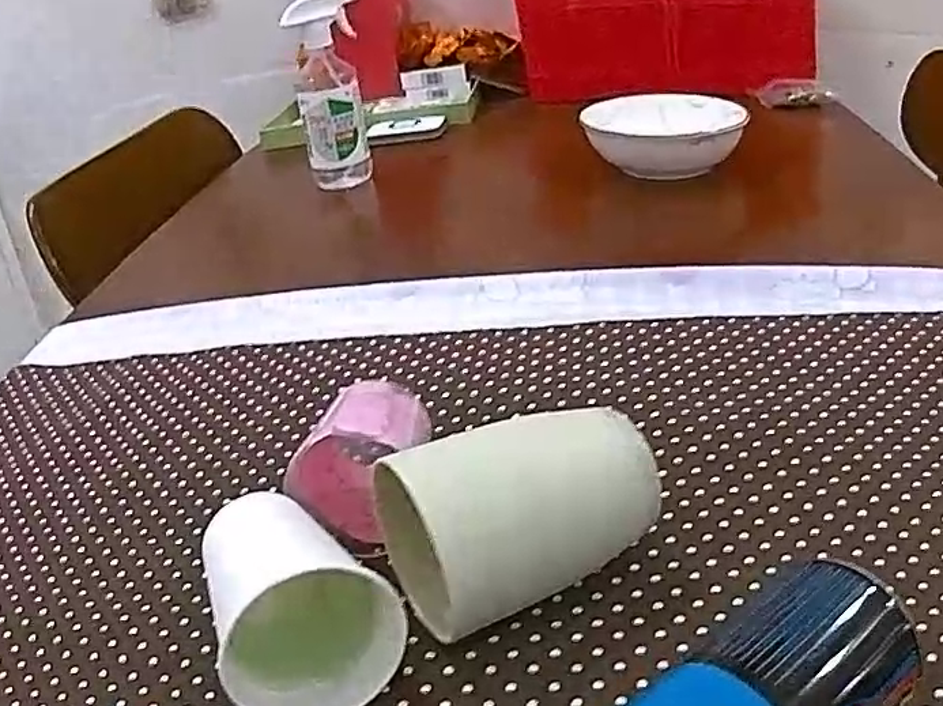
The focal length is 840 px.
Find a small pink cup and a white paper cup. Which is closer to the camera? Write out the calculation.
Small pink cup: pixel (359, 455), depth ≈ 36.5 cm
White paper cup: pixel (301, 618), depth ≈ 32.8 cm
Comparison: 32.8 < 36.5
Answer: white paper cup
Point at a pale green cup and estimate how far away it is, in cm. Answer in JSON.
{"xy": [516, 523], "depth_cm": 31.7}
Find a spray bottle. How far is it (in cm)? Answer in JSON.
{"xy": [332, 101], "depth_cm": 81.1}
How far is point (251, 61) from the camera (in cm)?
125.6
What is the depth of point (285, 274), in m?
0.69
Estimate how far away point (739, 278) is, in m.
0.58
